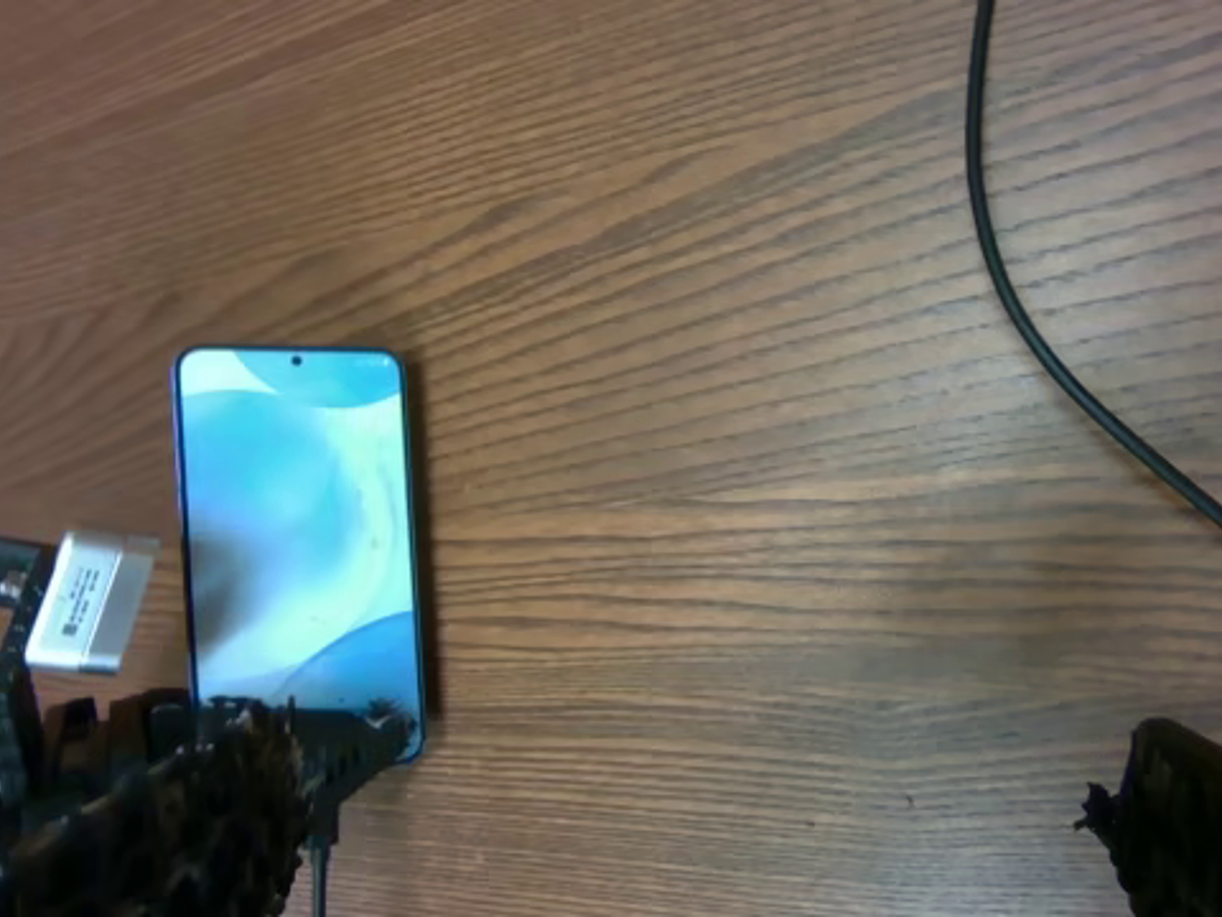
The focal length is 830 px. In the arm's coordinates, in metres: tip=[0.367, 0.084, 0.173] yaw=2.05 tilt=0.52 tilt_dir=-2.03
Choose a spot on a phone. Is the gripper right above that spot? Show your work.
Phone: at (288, 411)
Going straight down, the gripper lands at: (908, 552)
Error right in the picture ≈ -0.232 m
Error up in the picture ≈ 0.046 m
Picture right, in the arm's axes = (cos(yaw), sin(yaw)) = (cos(2.05), sin(2.05)) = (-0.461, 0.887)
Picture up, in the arm's axes = (-sin(yaw), cos(yaw)) = (-0.887, -0.461)
Move = error right × picture right + error up × picture up = -0.232 × (-0.461, 0.887) + 0.046 × (-0.887, -0.461) = (0.066, -0.227) m
Target = tip + move = (0.367, 0.084) + (0.066, -0.227) = (0.433, -0.143) m
Length of the move = √(0.066² + (-0.227)²) = 0.236 m
Lined up (within 0.02 m)? 0.236 ≥ 0.02, so no
